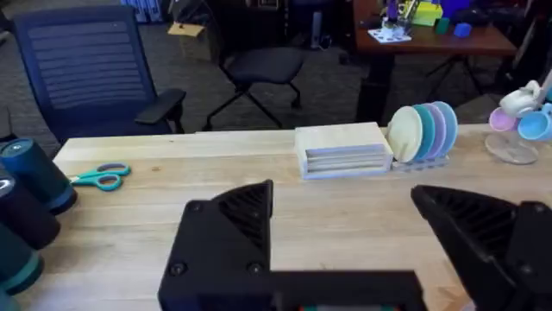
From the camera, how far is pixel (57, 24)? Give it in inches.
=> 44.1 inches.
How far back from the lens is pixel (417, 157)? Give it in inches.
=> 25.2 inches.
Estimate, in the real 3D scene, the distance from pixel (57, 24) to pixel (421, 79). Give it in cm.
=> 245.3 centimeters.
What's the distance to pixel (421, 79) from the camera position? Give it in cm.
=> 256.4 centimeters.
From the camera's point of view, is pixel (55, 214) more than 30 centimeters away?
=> Yes.
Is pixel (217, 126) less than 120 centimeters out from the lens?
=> No.
